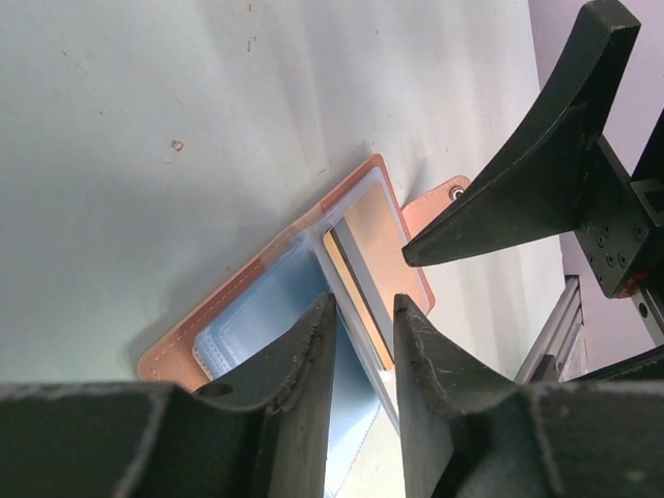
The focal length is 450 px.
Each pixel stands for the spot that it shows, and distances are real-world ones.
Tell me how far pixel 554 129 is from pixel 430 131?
0.15m

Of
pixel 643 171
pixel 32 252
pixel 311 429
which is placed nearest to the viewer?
pixel 311 429

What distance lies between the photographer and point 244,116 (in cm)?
17.8

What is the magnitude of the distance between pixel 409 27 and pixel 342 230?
0.533 feet

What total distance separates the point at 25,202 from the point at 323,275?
0.351ft

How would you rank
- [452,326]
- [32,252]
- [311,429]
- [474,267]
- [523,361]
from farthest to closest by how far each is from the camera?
[523,361]
[474,267]
[452,326]
[32,252]
[311,429]

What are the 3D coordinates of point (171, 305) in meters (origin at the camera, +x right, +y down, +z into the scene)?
(-0.052, 0.019, 0.151)

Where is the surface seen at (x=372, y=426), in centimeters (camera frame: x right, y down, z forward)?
(2.2, 9.3, 23.1)

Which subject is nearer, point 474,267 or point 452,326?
point 452,326

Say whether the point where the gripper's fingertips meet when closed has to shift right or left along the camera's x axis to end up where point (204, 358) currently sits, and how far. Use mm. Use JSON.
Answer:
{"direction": "left", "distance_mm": 53}

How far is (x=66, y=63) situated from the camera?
5.15 inches

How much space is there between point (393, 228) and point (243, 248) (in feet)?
0.31

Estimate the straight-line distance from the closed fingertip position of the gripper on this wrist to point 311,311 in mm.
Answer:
28

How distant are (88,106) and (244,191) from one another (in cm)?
5.8

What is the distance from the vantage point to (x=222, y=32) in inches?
6.76

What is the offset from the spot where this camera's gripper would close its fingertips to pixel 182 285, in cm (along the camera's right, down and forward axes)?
(-6.1, -0.6, 0.5)

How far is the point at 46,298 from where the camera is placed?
0.406ft

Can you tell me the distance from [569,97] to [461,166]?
0.19 m

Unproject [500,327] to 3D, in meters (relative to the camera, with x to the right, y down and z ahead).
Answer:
(0.150, 0.070, 0.385)

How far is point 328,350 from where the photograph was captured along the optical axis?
11.2cm

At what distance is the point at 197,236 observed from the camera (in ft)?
0.52

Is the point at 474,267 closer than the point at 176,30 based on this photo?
No

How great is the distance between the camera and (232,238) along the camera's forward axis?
0.560 ft

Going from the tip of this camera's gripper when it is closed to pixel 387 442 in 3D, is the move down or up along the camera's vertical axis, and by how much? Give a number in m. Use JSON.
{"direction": "down", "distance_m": 0.088}

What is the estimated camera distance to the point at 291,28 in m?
0.20

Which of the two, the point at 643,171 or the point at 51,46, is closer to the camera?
the point at 51,46

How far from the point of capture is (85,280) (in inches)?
5.16
